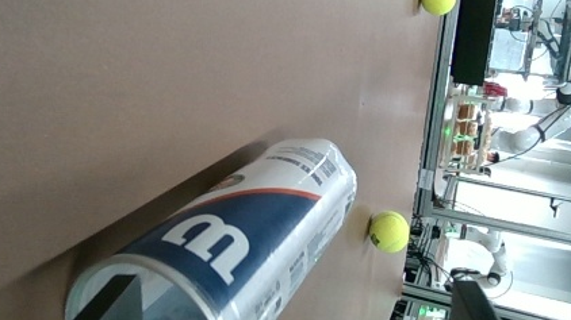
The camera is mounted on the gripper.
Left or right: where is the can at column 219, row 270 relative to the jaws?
The answer is left.
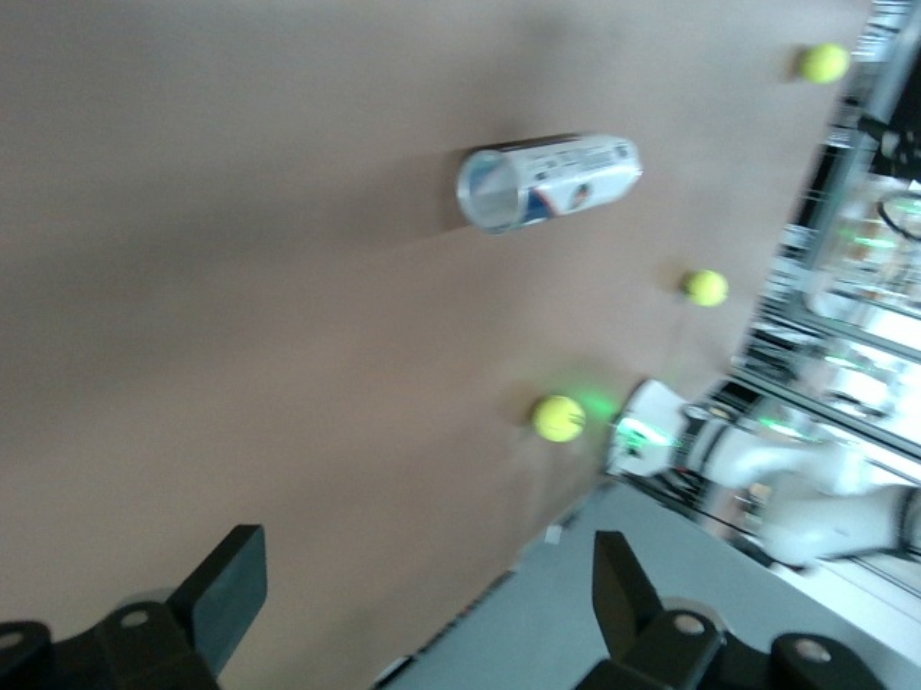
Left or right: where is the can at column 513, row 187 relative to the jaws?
The answer is right.
